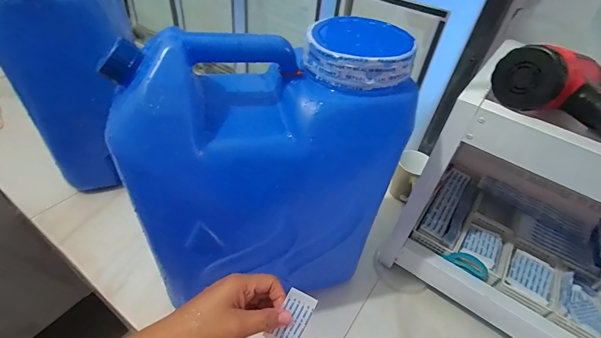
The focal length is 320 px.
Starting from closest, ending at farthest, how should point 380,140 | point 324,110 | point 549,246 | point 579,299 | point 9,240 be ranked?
point 324,110 < point 380,140 < point 579,299 < point 549,246 < point 9,240

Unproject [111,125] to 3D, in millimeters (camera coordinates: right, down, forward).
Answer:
(-167, -39, 282)

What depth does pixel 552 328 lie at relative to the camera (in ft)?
1.555

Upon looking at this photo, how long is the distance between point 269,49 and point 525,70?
0.283m

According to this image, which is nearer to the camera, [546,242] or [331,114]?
[331,114]

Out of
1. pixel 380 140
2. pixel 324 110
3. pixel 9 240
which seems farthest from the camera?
pixel 9 240

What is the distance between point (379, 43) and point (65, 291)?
1.098 meters

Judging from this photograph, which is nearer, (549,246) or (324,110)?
(324,110)

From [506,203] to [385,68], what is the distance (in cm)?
48.8

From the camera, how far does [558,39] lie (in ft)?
1.790

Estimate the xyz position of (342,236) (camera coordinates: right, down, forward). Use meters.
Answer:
(0.057, 0.092, 0.436)

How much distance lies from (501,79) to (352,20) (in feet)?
0.611

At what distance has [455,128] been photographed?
0.398 meters

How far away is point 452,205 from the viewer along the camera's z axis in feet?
2.031

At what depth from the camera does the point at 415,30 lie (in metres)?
0.619

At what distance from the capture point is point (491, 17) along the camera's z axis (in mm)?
532

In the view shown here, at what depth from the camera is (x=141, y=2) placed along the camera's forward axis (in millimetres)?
1192

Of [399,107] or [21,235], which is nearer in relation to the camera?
[399,107]

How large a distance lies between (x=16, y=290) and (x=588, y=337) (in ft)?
3.973

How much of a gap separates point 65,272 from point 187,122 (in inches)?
36.38

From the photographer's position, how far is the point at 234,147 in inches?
12.02

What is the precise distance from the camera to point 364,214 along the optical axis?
16.90 inches

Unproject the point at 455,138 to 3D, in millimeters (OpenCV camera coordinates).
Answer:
(196, -39, 404)
